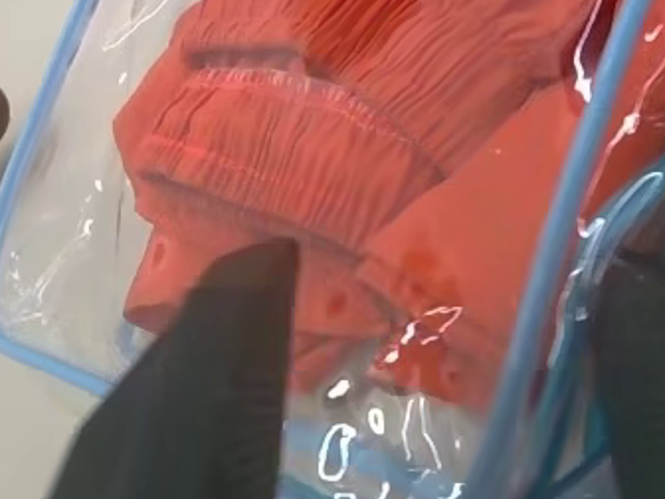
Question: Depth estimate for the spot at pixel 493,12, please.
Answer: around 12.3 cm

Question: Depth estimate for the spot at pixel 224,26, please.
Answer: around 16.3 cm

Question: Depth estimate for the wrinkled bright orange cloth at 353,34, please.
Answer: around 14.4 cm

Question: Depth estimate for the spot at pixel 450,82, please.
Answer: around 12.5 cm

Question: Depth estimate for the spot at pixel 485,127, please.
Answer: around 11.7 cm

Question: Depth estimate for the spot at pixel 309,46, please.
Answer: around 14.8 cm

